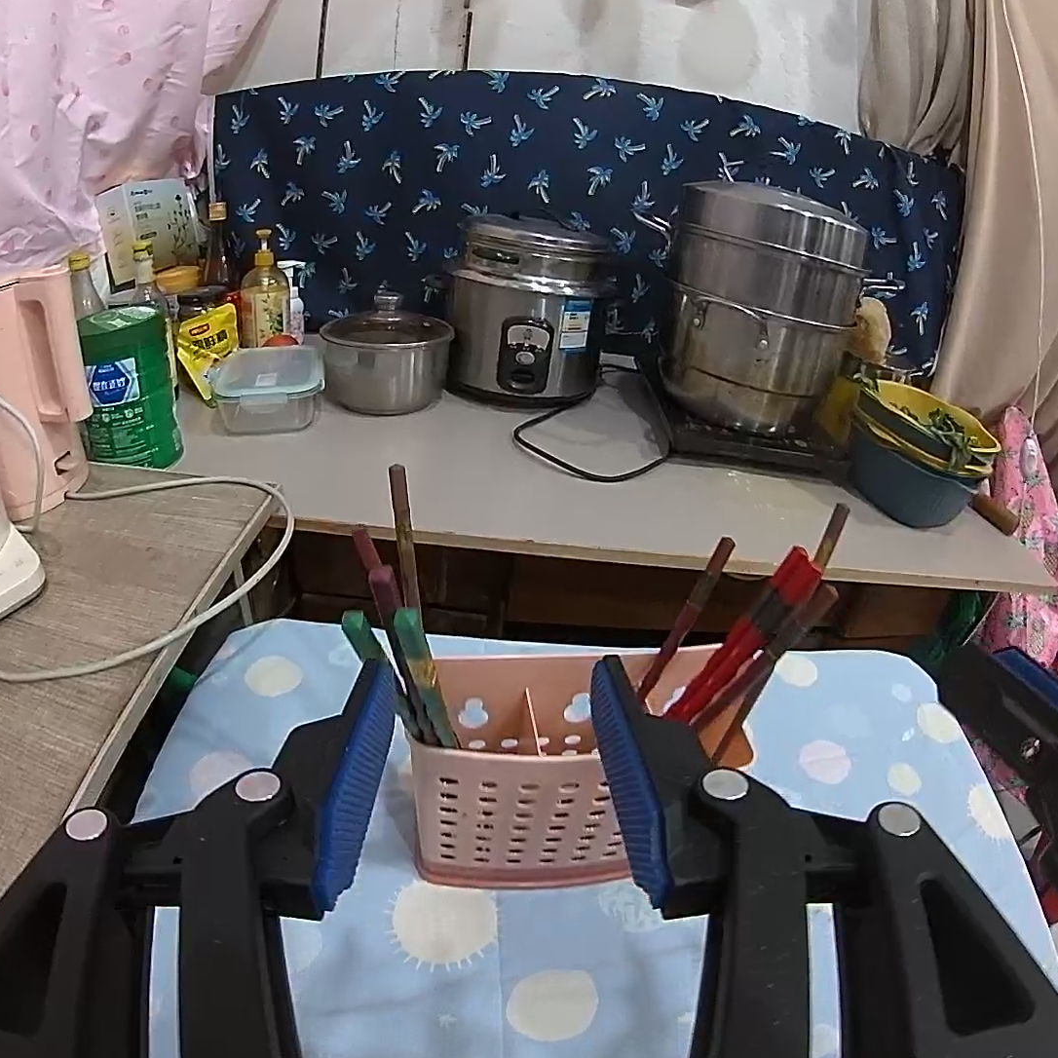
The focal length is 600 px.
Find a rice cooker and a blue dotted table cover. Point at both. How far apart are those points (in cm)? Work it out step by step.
Rice cooker: pixel (534, 288), depth ≈ 76.1 cm
Blue dotted table cover: pixel (458, 1018), depth ≈ 24.1 cm
Gap in the image plane ≈ 58.2 cm
Depth gap = 76.1 − 24.1 = 52.0 cm
Total distance = √(gap in the image plane² + depth gap²) = √(58.2² + 52.0²) = 78.0 cm
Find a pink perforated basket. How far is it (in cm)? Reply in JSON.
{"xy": [512, 808], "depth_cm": 27.0}
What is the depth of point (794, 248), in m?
0.607
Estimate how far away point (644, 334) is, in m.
1.100
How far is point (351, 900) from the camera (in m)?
0.300
